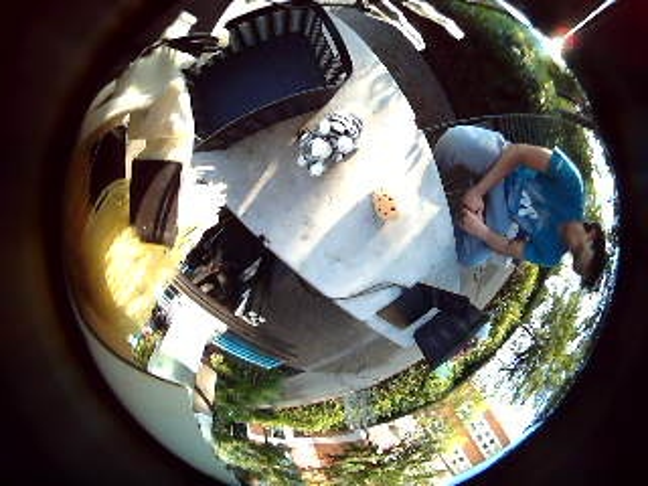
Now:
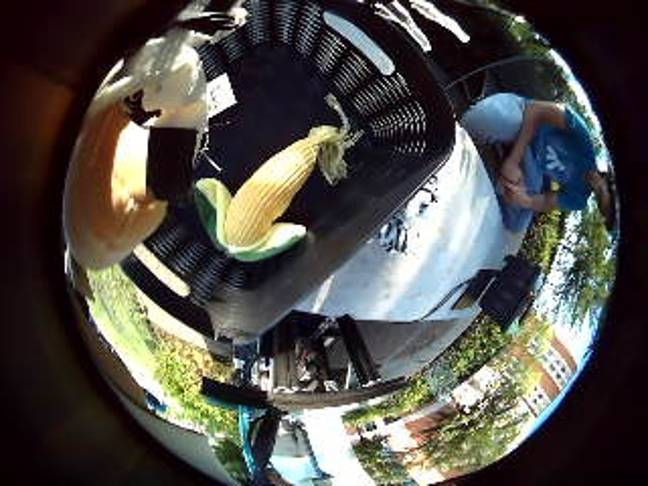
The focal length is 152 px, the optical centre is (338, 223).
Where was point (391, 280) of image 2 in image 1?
[311, 219]
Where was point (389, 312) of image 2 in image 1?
[304, 263]
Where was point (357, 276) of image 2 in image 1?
[283, 194]
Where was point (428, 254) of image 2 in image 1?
[352, 213]
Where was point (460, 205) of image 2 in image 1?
[400, 190]
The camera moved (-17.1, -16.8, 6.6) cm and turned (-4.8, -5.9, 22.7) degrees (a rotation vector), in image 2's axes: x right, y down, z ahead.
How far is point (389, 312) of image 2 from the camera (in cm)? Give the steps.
Match in image 1: (304, 263)
Lens distortion: too large to triangulate
Estimated depth ≈ 41.8 cm
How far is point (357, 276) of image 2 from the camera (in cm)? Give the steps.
Match in image 1: (283, 194)
Lens distortion: small
Without the rotation = (283, 194) rotated by (4.8, 5.9, -22.7) degrees = (290, 202)
Parallax in y = 202 - 276 = -74 px
Pixels from centre = 202 - 223 = -21 px
Depth = (focal length · move down - pixels from centre · move ahead) / parallax = (152 · (-16.8) - (-21) · 6.6) / (-74) = (-2553.6 - (-138.6)) / (-74) = -2415 / (-74) = 32.6 cm
